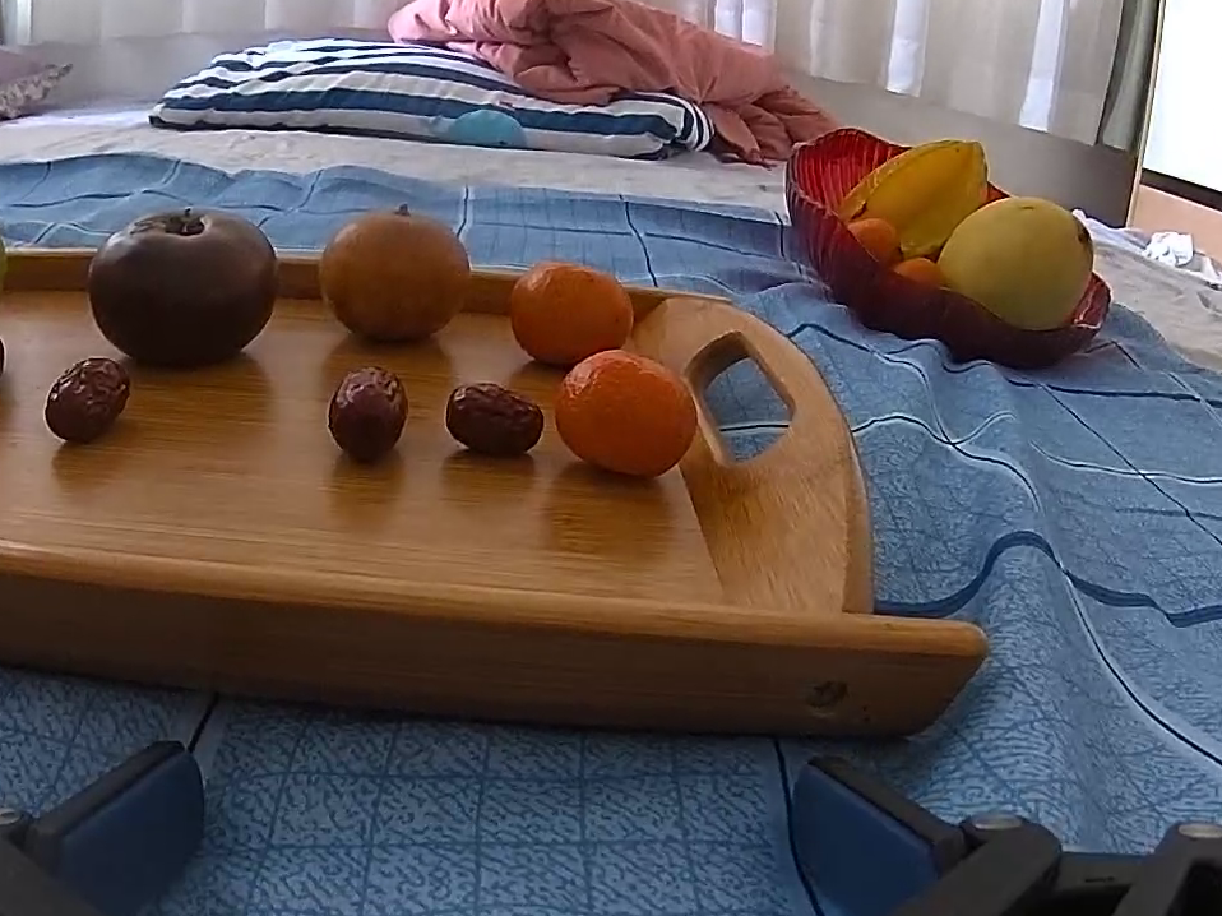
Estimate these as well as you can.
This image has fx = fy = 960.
Along the viewing direction, how far away is the tray at pixel (706, 633) (centimetres)? A rough figure will do.
16 centimeters.
Confirm or deny: the small orange at pixel (621, 408) is wider than 2 centimeters.
Yes.
Of the small orange at pixel (621, 408) and the red bowl, which is a longer way from the camera?
The red bowl.
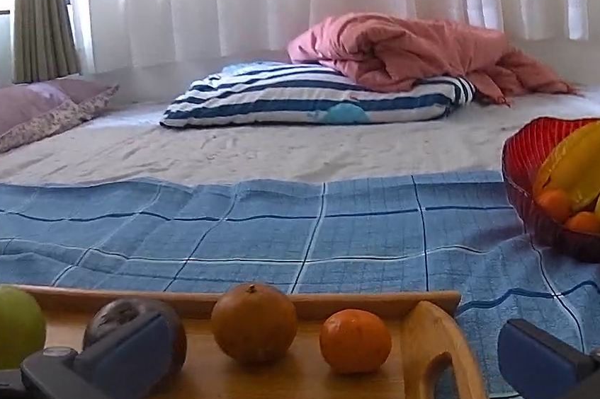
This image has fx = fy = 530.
Along the viewing direction, how far away is the red bowl (centimetres)? A rough figure will do.
54 centimeters.
Of the small orange at pixel (355, 342) and the striped pillow, which is a longer way from the camera?
The striped pillow.
